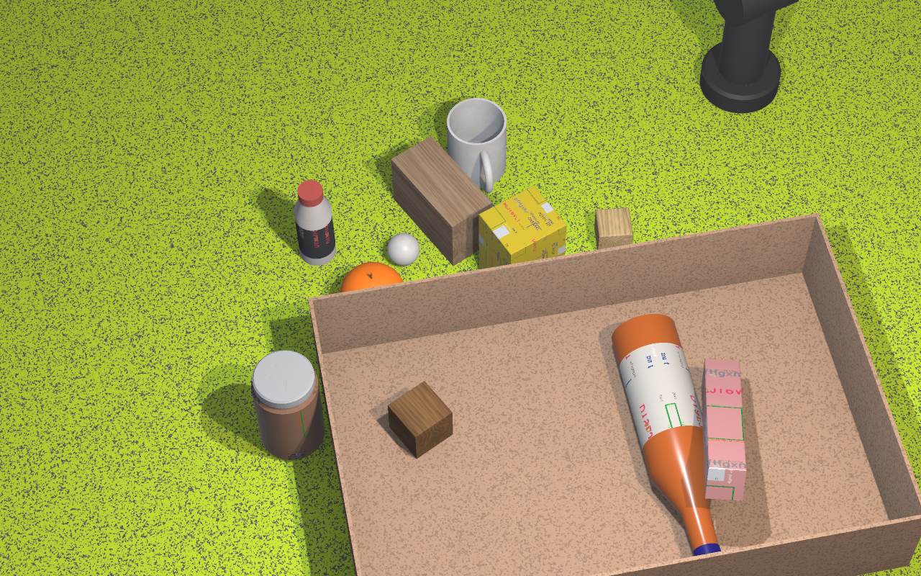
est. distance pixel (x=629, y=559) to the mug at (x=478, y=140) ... 0.60m
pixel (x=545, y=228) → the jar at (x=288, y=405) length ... 0.37m
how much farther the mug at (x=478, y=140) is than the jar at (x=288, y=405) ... 0.35m
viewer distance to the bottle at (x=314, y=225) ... 2.26m
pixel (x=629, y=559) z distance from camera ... 2.11m
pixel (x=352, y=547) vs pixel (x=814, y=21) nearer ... pixel (x=352, y=547)
